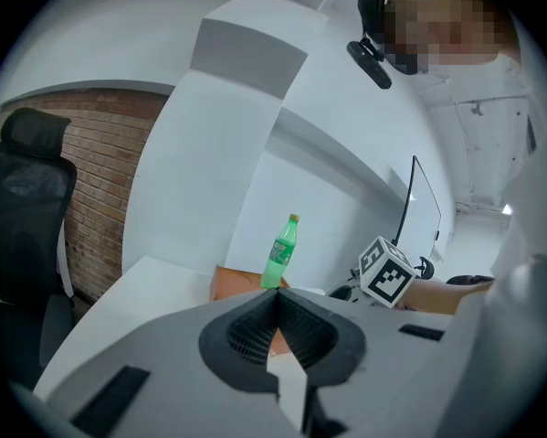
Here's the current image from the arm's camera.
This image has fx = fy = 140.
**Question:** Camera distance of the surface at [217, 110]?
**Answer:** approximately 15.3 in

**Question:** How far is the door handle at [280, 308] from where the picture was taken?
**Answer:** not visible

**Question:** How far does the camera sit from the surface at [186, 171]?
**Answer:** approximately 15.7 in

